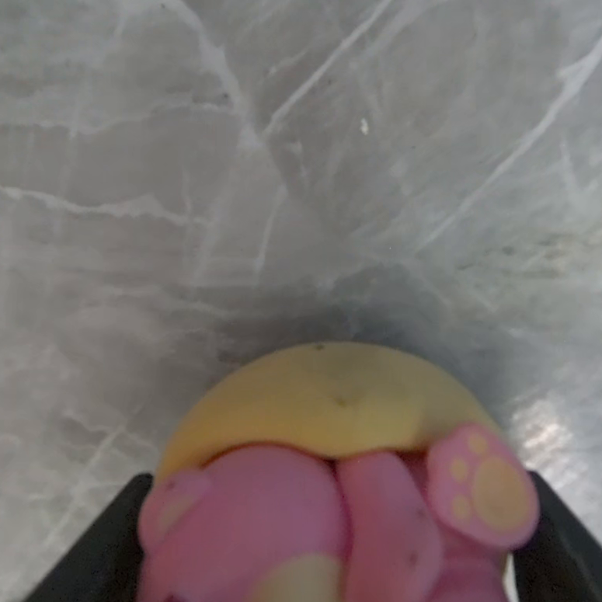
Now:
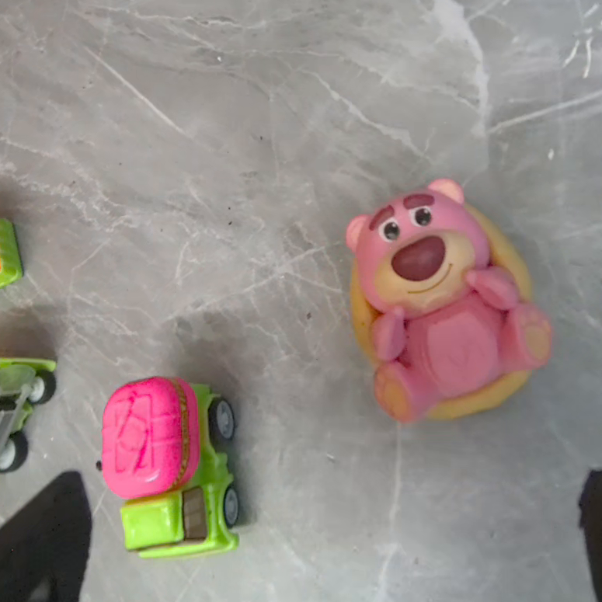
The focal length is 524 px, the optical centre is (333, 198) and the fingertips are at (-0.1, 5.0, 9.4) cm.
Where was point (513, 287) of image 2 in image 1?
[400, 480]
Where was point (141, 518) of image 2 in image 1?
out of view
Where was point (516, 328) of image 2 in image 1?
[449, 522]
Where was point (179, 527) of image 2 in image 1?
out of view
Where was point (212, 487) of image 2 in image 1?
out of view
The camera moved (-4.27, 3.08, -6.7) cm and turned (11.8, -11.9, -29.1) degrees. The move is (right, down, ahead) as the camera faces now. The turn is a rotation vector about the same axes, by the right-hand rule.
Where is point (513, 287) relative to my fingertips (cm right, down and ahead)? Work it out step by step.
Match in image 1: (400, 480)
Lens distortion: small
With the camera's turn undone = (400, 480) rotated by (-11.8, 11.9, 29.1) degrees = (324, 669)
Disparity in y = 669 - 287 = 382 px
Pixels from centre = 669 - 198 = 471 px
Depth = (focal length · move down - pixels from centre · move ahead) / disparity = (524 · 3.08 - 471 · (-6.7)) / 382 = (1613.92 - (-3155.7)) / 382 = 4769.62 / 382 = 12.5 cm
Right of the camera = (x - centre x) · depth / focal length = (513 - 333) · 12.5 / 524 = 4.3 cm
Down from the camera = (y - centre y) · depth / focal length = (287 - 198) · 12.5 / 524 = 2.1 cm
From the fingertips = (right, down, depth) - fingertips = (4.3, 2.1, 12.5) - (-0.1, 5.0, 9.4) = (4.4, -2.9, 3.1) cm
Would the fingertips close on that exact spot? no
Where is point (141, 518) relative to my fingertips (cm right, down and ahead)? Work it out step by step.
Match in image 1: out of view, so can't triangulate
Depth by eye ≈ 14.8 cm
Right of the camera ≈ -5.4 cm
Down from the camera ≈ 8.5 cm
From the fingertips = (right, down, depth) - fingertips = (-5.4, 8.5, 14.8) - (-0.1, 5.0, 9.4) = (-5.3, 3.5, 5.4) cm
Would the fingertips close on that exact spot? no
